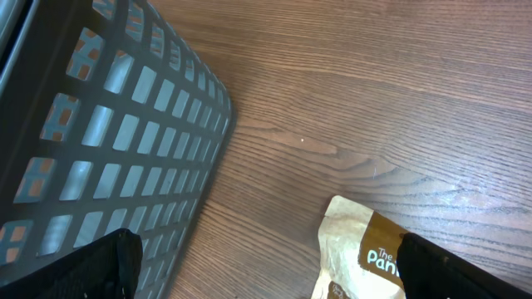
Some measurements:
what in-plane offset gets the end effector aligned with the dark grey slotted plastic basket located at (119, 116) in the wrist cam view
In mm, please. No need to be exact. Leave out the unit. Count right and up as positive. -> (-96, 14)
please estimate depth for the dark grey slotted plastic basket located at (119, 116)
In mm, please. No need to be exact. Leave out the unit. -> 176
